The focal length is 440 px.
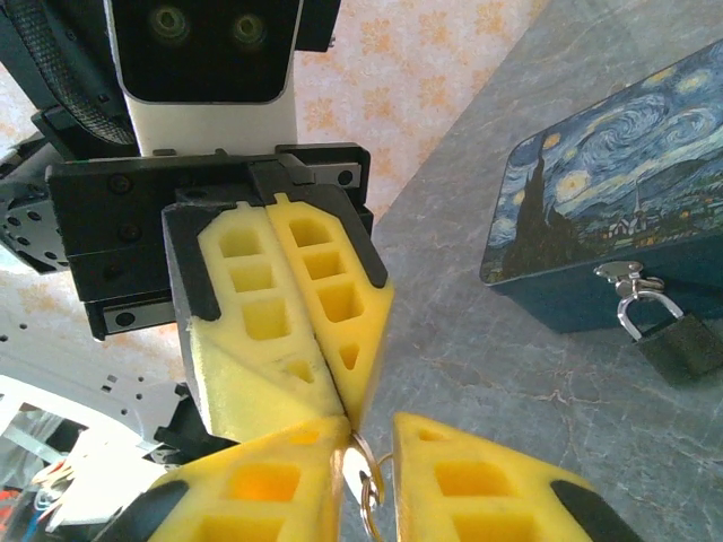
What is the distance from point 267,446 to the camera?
7.5cm

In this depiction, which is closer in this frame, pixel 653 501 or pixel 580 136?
pixel 653 501

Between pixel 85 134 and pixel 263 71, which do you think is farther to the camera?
pixel 85 134

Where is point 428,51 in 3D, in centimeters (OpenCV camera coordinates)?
(9.9, -34.1, 69.3)

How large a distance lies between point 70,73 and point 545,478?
7.89 inches

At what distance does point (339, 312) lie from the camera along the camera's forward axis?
11.3 cm

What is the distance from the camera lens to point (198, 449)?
43.2 centimetres

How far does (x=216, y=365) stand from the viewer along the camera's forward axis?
3.71 inches

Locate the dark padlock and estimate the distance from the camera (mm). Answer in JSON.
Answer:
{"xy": [680, 341], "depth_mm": 218}

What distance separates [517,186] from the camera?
30.6 cm

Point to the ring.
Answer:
(369, 480)

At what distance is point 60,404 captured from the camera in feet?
1.260

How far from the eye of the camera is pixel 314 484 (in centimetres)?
6.4

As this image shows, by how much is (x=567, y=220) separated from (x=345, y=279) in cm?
18.5

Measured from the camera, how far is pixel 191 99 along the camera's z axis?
0.389ft

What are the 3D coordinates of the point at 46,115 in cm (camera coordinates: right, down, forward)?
(-13.5, -6.4, 18.5)

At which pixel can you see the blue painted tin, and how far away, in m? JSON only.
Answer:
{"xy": [599, 203], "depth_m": 0.238}

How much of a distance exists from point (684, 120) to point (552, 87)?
30.0cm

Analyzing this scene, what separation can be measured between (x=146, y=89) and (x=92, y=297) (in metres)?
0.067

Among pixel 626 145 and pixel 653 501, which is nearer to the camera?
pixel 653 501
